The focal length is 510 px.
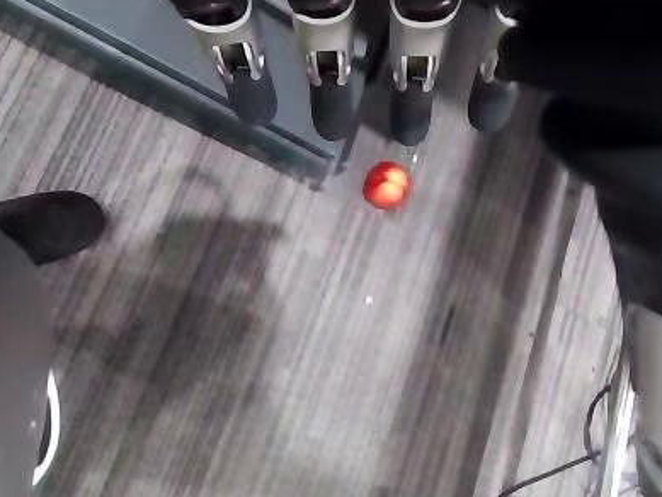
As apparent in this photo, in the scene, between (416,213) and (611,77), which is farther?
(416,213)

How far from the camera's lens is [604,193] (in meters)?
0.07

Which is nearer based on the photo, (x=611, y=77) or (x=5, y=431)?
(x=611, y=77)

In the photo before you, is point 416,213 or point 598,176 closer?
point 598,176

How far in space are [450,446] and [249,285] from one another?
10.97 inches

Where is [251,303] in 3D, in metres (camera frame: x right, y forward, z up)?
(-0.073, 0.491, -0.052)

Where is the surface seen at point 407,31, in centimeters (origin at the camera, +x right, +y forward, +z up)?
(2.2, 14.6, 6.2)

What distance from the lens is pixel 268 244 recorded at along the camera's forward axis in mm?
497

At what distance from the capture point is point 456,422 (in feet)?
1.80

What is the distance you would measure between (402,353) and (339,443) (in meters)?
0.11

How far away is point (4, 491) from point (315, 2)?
4.71 inches

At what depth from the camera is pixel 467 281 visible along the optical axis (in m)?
0.56

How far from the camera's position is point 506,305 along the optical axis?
573mm

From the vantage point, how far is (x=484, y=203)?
57.0cm

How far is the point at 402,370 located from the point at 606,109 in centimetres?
49.5

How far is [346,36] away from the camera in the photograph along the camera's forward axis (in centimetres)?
14.7

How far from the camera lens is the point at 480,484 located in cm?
55.8

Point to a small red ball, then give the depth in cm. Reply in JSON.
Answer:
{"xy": [388, 188], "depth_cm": 50.0}
